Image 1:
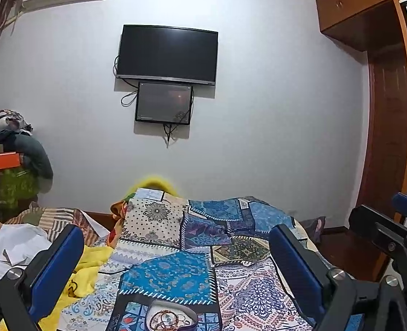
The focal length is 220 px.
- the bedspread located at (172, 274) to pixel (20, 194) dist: 1.406 metres
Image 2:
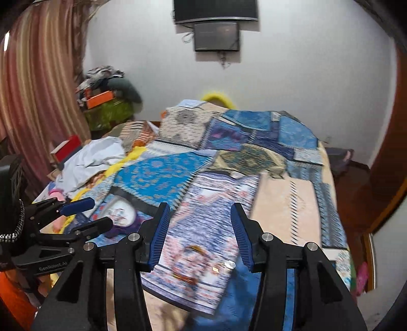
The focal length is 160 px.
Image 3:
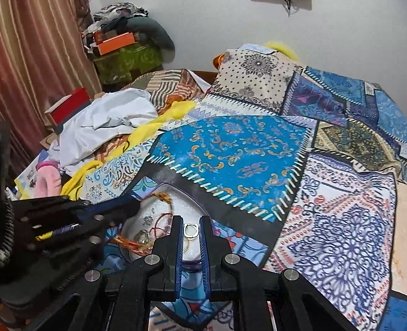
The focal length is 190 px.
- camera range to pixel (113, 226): 0.141 metres
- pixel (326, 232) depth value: 0.167 metres
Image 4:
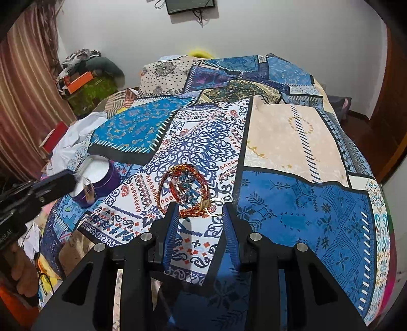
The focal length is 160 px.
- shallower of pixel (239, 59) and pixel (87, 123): pixel (239, 59)
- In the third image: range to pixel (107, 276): 0.067 metres
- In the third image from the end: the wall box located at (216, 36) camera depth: 0.950 metres
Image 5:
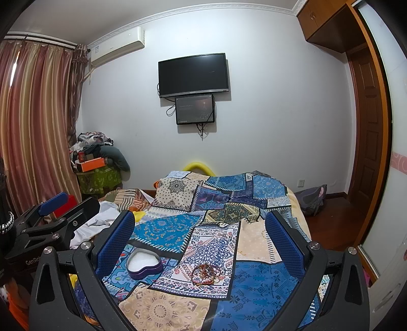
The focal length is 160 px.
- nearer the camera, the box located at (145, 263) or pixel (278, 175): the box located at (145, 263)
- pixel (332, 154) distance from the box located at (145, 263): 2.103 metres
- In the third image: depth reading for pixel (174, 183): 0.249 metres
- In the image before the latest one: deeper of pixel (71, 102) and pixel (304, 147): pixel (71, 102)
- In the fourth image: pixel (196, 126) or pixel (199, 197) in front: pixel (199, 197)
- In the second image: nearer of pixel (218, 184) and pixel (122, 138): pixel (218, 184)
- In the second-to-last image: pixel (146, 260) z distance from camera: 0.063 metres
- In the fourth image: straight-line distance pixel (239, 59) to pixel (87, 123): 0.943 metres
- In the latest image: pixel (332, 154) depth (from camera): 1.392 metres
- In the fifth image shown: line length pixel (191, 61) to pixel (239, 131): 0.898 metres
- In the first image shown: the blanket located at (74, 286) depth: 0.444 metres
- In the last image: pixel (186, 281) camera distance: 0.280 metres
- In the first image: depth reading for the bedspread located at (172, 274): 0.502 metres
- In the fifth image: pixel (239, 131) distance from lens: 1.544 metres
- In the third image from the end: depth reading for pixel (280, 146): 0.294 metres
